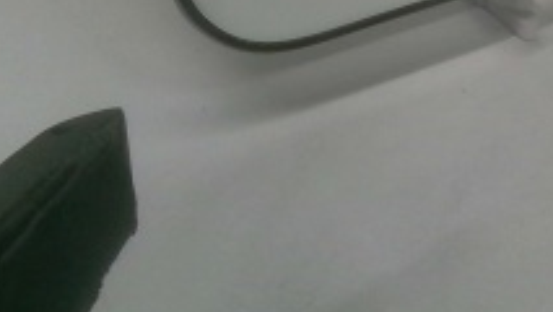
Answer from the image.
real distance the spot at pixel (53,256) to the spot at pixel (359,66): 0.16 m
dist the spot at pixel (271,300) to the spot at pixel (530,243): 0.08 m
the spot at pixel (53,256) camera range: 0.07 m
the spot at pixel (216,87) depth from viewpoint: 0.21 m
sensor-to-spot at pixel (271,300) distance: 0.16 m
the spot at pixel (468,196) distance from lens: 0.18 m
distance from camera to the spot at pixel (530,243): 0.17 m
